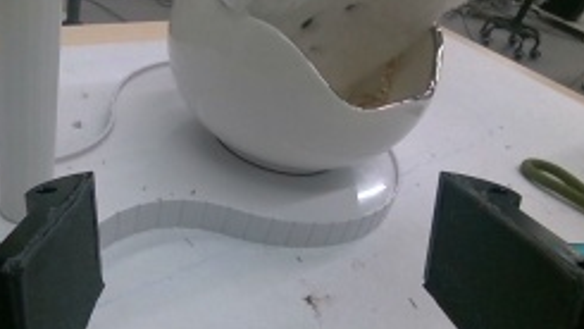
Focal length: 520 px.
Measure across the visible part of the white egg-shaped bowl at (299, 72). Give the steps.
Real span ≈ 12.9 cm
Edges: (172, 2), (411, 131)
Span in the image = sqrt((411 - 172)^2 + (131 - 2)^2) = 272 px
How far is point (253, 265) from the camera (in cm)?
23.0
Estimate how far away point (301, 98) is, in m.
0.213
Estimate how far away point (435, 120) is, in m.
0.412
